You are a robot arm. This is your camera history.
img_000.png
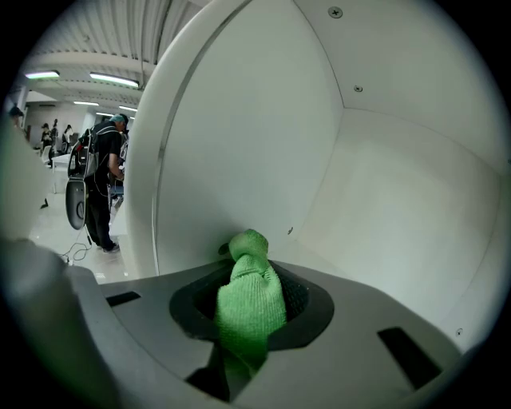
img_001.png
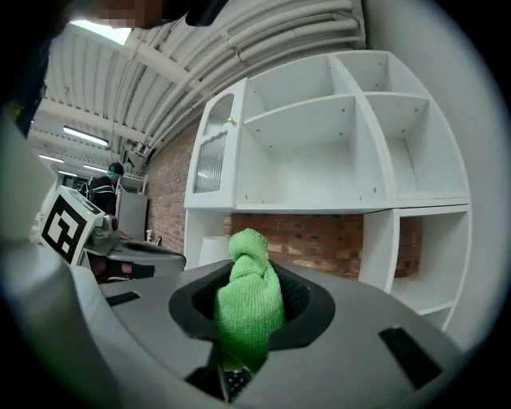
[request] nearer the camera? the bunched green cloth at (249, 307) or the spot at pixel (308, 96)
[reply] The bunched green cloth at (249, 307).
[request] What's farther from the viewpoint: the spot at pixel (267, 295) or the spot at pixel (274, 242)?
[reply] The spot at pixel (274, 242).
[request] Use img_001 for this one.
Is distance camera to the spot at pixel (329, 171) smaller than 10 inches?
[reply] No.
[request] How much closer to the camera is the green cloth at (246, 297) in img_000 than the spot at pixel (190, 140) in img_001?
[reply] 48.1 inches.
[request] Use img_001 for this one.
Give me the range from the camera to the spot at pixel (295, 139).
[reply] Approx. 19.1 inches.
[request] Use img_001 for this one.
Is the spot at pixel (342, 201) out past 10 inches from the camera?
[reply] Yes.
